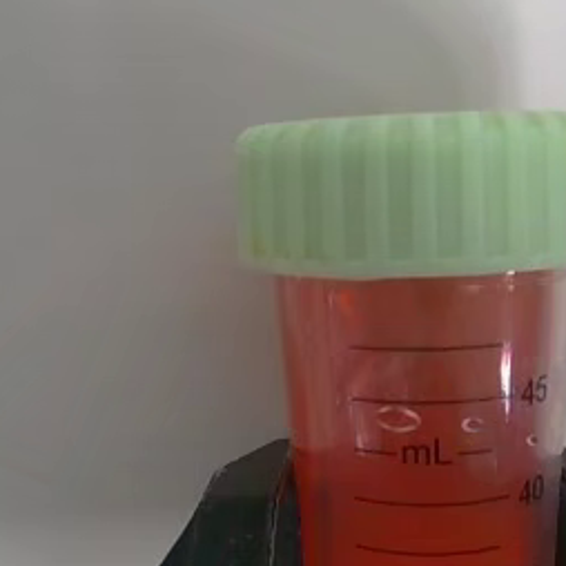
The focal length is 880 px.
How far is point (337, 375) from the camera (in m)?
0.077
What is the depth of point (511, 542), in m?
0.080
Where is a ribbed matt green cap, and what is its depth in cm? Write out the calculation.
Pixel: (408, 192)
Endpoints: (425, 114), (432, 274)
Apparent size = √((432 - 425)² + (274 - 114)²) = 160 px
Actual size ≈ 1.3 cm
Distance from the camera = focal length · actual size / apparent size = 880 · 1.3 / 160 = 7.2 cm
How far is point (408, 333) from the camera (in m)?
0.073
